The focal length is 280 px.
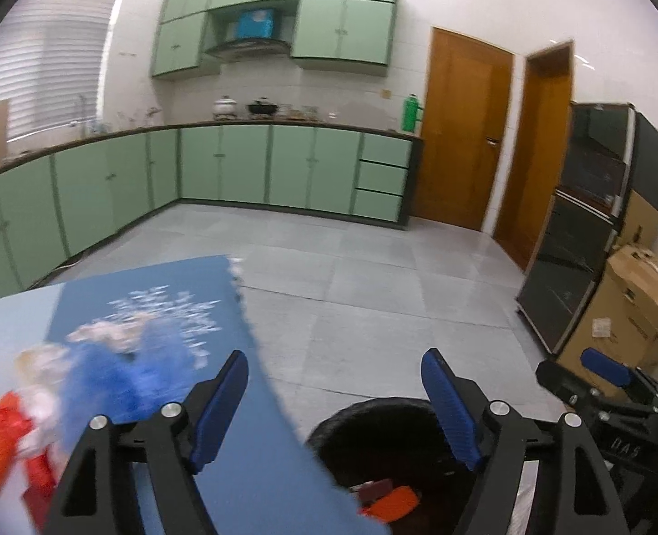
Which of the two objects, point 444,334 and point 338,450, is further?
point 444,334

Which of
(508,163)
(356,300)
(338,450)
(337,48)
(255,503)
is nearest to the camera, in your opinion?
(255,503)

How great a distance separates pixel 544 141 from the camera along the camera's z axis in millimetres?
1774

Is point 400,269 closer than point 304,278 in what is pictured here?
No

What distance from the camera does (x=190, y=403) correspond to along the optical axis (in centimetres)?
7.3

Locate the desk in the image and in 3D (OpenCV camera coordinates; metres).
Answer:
(253, 491), at (-0.058, 0.166, 0.153)

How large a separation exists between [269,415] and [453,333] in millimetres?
1103

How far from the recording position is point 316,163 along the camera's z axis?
6.786ft

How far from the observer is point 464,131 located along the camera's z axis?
2.197m

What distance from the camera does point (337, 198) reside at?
216.9cm

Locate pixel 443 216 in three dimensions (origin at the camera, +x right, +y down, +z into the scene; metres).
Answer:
(1.151, -0.516, 2.608)

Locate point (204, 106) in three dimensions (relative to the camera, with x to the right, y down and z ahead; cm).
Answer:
(-132.3, -171.9, 238.8)

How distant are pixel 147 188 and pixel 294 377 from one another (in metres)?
1.974

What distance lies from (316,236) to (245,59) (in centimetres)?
203.8

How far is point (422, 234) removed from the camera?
2.238m

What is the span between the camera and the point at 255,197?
2.263m

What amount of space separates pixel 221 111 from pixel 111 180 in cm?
119.4

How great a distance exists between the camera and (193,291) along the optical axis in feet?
1.204
